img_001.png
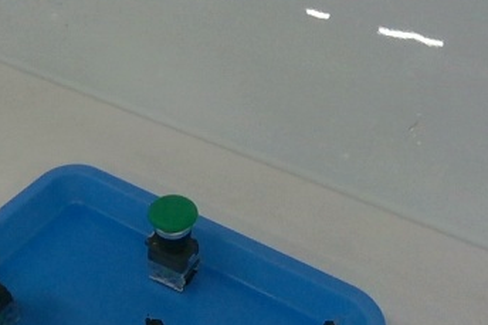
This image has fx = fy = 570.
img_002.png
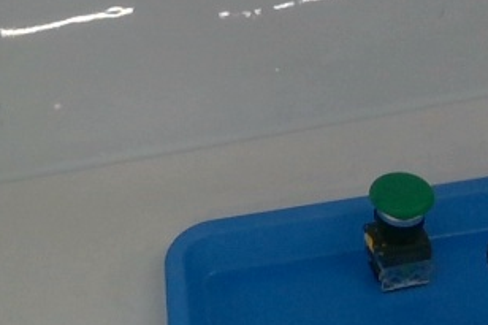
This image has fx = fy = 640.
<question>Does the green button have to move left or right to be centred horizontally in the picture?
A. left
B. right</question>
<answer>A</answer>
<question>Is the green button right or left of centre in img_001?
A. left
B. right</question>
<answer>A</answer>
